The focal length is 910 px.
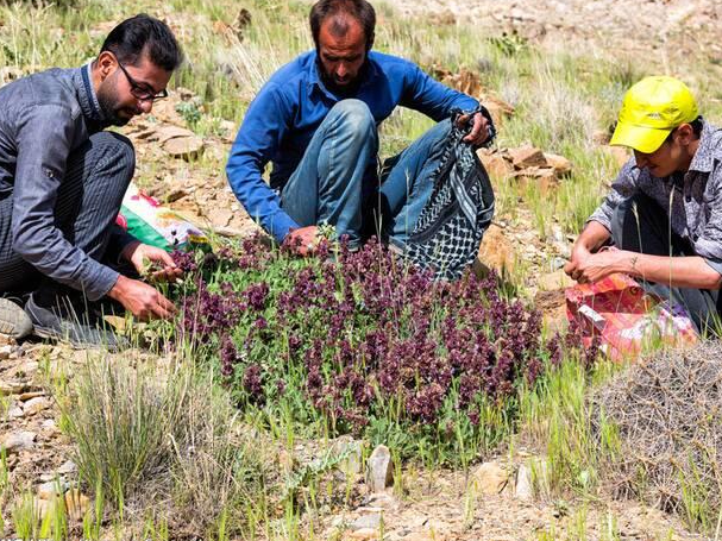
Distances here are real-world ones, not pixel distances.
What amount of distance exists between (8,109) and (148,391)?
1.45 metres

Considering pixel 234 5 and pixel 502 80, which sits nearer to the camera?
pixel 502 80

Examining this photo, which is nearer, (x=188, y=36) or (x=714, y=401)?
(x=714, y=401)

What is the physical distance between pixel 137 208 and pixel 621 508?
293 centimetres

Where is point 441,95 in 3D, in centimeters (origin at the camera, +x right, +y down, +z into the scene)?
(44, -95, 493)

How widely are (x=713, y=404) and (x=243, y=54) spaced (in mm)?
5997

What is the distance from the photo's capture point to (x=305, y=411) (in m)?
3.37

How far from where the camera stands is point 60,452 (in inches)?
124

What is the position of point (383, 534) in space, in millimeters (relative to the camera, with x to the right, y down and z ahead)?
(69, 796, 2753)

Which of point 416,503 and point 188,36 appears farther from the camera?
point 188,36

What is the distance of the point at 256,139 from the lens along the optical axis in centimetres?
450

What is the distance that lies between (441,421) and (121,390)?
1.11 m

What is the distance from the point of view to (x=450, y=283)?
4.11 m

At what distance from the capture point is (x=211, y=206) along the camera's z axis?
18.9 ft

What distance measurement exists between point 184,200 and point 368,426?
2.89 m

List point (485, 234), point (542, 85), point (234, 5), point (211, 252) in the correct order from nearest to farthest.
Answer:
point (211, 252), point (485, 234), point (542, 85), point (234, 5)

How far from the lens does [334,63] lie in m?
4.42

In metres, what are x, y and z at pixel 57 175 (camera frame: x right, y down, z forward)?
(-1.21, -0.38, 3.69)

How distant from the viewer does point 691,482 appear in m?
2.73

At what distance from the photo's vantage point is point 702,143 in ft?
12.5

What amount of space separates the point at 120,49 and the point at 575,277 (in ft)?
7.18

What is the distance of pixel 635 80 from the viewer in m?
10.8

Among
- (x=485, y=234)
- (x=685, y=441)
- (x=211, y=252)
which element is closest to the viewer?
(x=685, y=441)
